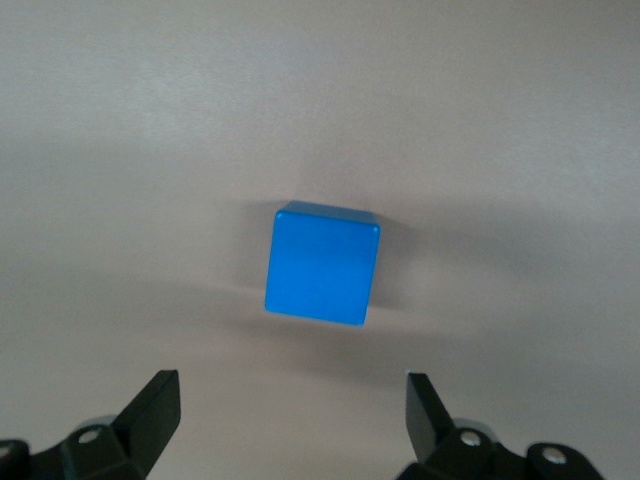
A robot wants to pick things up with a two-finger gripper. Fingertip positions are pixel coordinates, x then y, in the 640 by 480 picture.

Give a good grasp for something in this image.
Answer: [[257, 244], [390, 263]]

